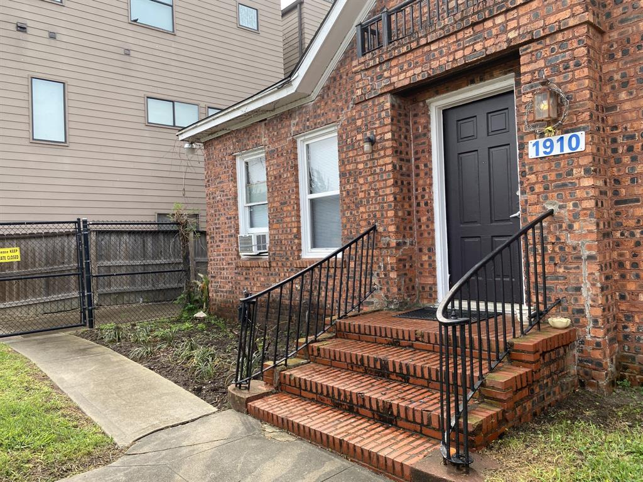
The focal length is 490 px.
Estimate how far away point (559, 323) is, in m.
4.066
